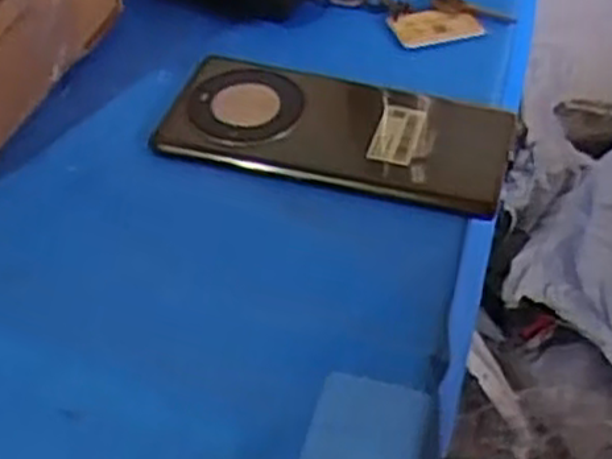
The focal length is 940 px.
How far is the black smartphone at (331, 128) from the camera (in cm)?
45.9
